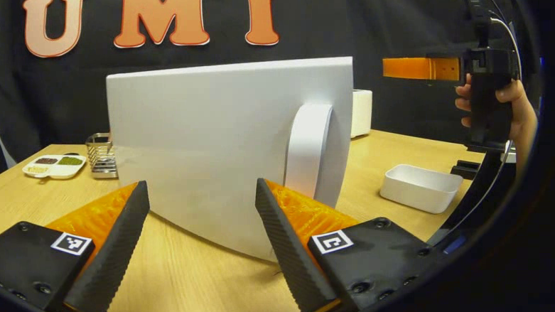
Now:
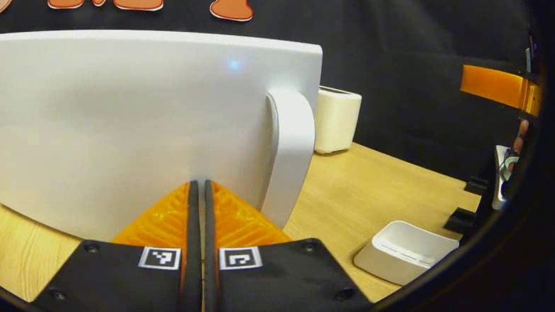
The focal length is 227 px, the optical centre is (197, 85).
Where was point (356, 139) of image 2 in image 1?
[374, 126]
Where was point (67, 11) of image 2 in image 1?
[131, 49]
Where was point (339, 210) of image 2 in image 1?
[365, 168]
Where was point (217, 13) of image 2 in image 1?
[251, 41]
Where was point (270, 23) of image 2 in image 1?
[294, 44]
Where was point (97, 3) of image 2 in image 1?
[157, 41]
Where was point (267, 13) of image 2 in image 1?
[290, 36]
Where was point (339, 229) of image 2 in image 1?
[366, 177]
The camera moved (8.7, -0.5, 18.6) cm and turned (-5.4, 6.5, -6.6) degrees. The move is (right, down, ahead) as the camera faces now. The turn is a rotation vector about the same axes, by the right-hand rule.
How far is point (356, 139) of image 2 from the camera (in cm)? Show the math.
In image 1: (374, 126)
Lens distortion: too large to triangulate
Depth by eye ≈ 61.2 cm
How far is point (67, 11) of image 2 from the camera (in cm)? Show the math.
In image 1: (131, 49)
Lens distortion: too large to triangulate
Depth by eye ≈ 57.4 cm
